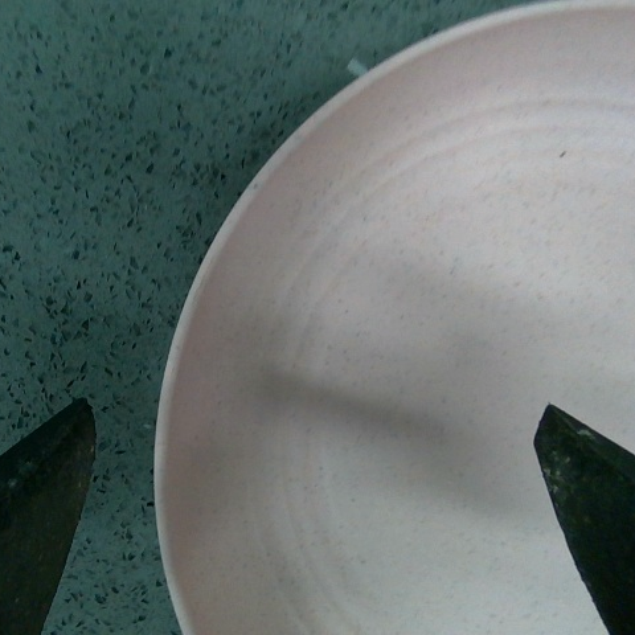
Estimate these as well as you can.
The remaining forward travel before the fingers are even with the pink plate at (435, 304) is 4.9 cm.
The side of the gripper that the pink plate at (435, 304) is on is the right.
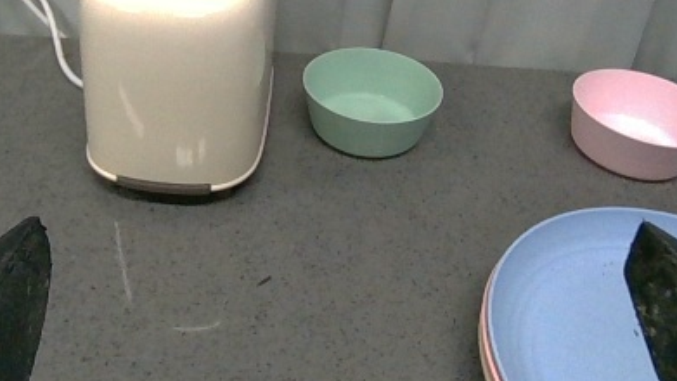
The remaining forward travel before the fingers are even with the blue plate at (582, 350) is 20.9 cm.
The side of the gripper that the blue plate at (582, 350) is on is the right.
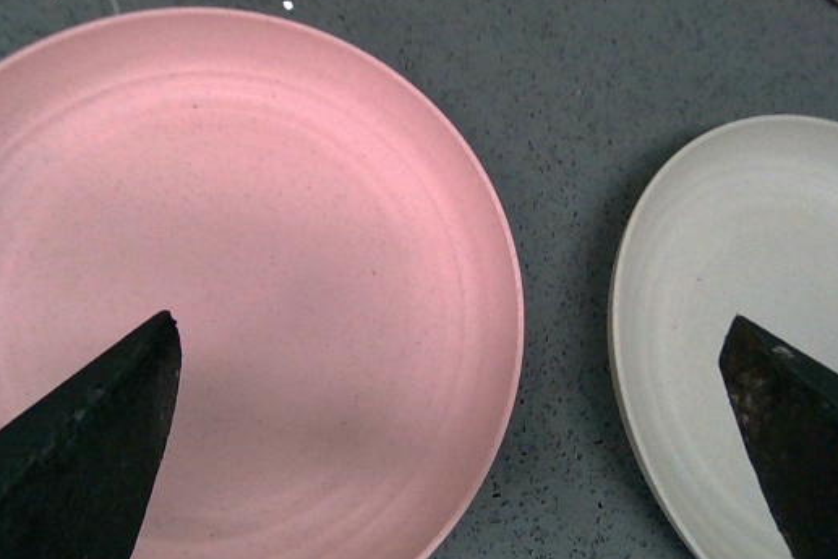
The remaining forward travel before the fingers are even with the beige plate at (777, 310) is 14.5 cm.
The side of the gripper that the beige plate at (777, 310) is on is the right.
